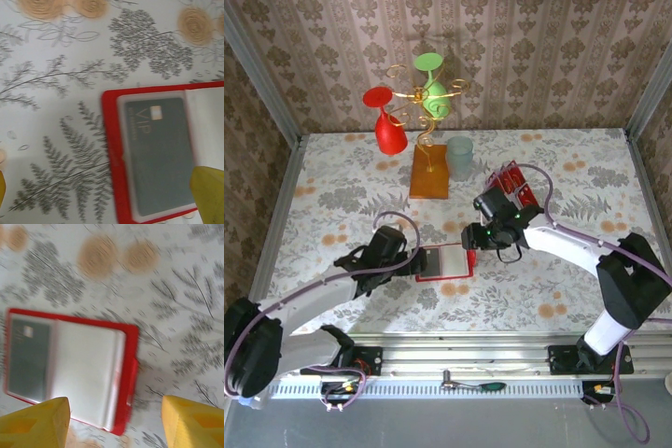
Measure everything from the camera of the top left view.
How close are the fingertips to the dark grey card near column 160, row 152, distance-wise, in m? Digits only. 0.083
